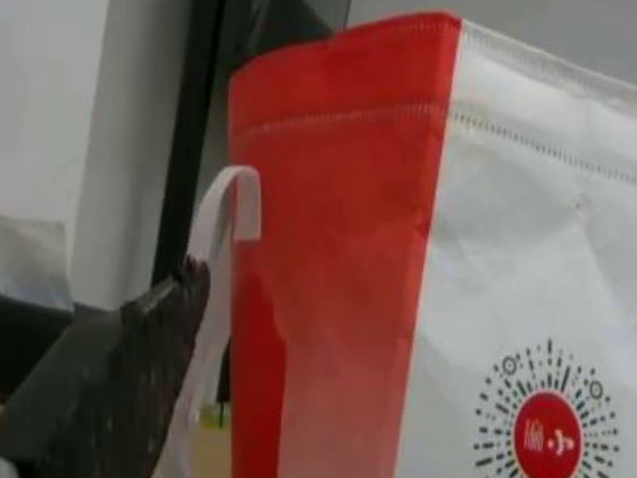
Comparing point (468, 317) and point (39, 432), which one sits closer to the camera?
point (39, 432)

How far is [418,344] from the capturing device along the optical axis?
0.556 ft

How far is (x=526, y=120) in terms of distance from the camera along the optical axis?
7.13 inches

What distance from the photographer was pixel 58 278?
29.81 inches

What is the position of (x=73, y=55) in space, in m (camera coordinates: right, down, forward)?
(-0.345, -0.195, 0.840)

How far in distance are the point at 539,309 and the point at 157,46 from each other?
0.936m

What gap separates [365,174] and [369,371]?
5.2 cm

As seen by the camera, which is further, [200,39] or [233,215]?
[200,39]

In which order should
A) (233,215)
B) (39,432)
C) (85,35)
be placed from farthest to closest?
(85,35)
(233,215)
(39,432)

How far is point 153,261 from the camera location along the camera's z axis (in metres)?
1.094

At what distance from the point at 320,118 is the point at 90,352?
0.435 feet

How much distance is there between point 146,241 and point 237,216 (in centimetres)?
85.9

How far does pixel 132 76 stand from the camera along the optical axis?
939 mm

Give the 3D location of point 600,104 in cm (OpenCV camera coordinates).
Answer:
(10.0, -3.6, 18.4)

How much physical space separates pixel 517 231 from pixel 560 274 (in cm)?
1.8

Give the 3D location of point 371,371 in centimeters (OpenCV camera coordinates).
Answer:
(1.7, 3.2, 17.6)

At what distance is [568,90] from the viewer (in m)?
0.184

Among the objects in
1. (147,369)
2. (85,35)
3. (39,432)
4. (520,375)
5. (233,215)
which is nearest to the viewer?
(39,432)

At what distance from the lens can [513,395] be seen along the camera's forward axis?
0.163 meters

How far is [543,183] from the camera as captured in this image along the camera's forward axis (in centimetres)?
17.7

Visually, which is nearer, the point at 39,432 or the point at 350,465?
the point at 39,432

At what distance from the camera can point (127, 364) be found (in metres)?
0.095

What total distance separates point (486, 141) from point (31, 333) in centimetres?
67.4
